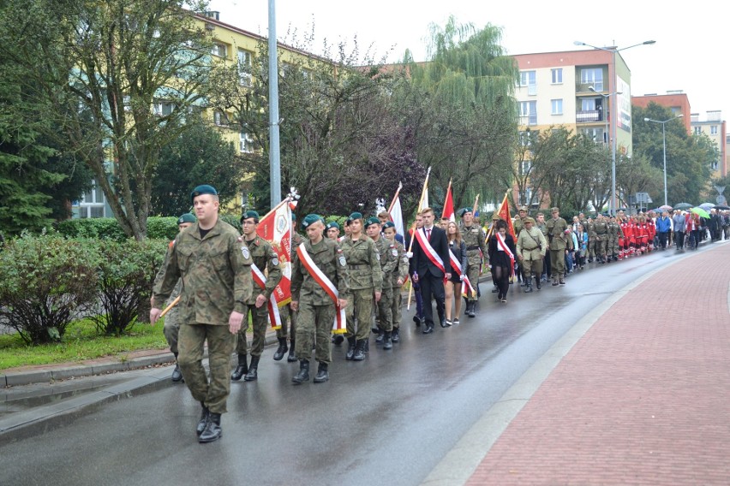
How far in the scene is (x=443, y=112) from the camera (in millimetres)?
27172

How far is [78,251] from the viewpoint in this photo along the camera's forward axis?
10703 millimetres

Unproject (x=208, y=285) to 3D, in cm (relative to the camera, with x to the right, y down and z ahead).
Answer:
(-126, 34, 669)

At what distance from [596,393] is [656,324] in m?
4.73

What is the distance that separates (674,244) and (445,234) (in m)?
32.0

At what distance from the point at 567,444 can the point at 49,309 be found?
7.51 metres

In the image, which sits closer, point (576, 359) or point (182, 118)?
point (576, 359)

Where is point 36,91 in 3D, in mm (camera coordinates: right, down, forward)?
(-6559, -3019, 16625)

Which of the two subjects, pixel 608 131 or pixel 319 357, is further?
pixel 608 131

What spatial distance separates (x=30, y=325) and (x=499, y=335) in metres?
6.40

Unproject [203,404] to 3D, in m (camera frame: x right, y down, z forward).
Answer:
(-1.32, 1.32, 6.81)

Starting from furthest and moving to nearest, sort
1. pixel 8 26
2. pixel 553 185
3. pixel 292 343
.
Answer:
pixel 553 185, pixel 8 26, pixel 292 343

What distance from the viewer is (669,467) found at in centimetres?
516

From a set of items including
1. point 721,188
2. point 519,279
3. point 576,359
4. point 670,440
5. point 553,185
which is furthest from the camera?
point 721,188

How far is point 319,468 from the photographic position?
5.76m

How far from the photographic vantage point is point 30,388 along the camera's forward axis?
29.4 ft

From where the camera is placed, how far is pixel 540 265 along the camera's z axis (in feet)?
62.7

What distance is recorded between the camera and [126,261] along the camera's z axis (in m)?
11.2

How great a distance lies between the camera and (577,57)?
7944 centimetres

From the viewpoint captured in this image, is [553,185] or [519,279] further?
[553,185]

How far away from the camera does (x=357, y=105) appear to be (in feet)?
64.0

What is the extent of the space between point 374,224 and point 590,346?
3361mm

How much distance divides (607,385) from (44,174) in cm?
2103
